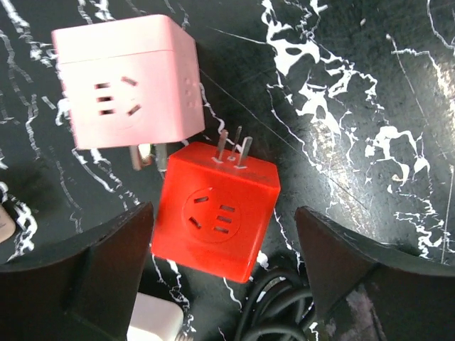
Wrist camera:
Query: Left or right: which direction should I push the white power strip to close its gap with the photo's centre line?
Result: Right.
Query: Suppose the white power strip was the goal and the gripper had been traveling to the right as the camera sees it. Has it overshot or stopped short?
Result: Overshot.
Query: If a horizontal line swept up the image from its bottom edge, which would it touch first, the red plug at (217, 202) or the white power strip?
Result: The white power strip.
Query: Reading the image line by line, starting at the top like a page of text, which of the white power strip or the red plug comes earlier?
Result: The red plug.
